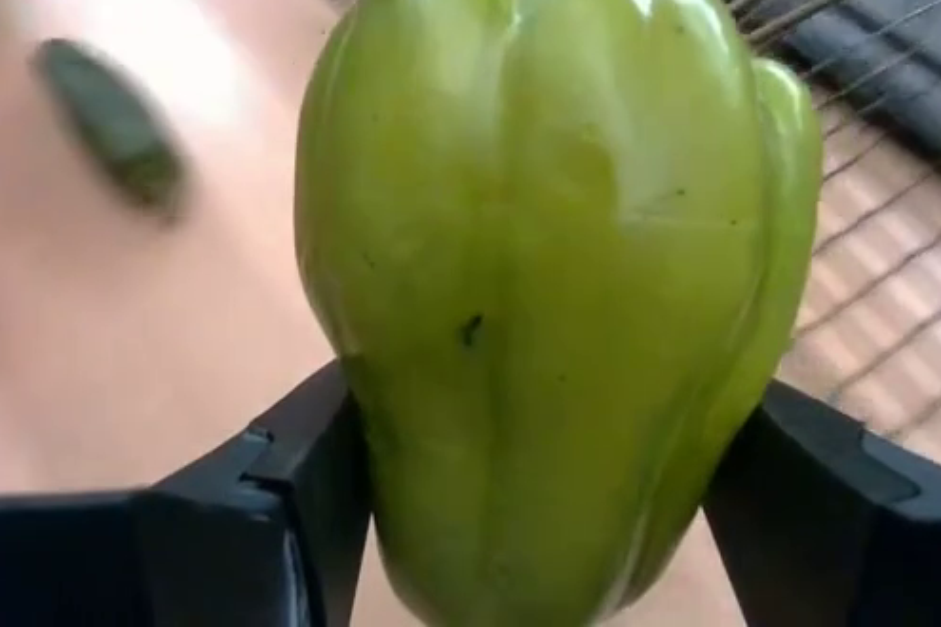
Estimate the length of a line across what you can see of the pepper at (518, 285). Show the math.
Physical size ≈ 7.1 cm
Endpoints: (305, 285), (805, 285)
Apparent size = 805 - 305 = 500 px
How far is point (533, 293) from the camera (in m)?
0.075
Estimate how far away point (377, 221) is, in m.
0.076
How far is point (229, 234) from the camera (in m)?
0.313
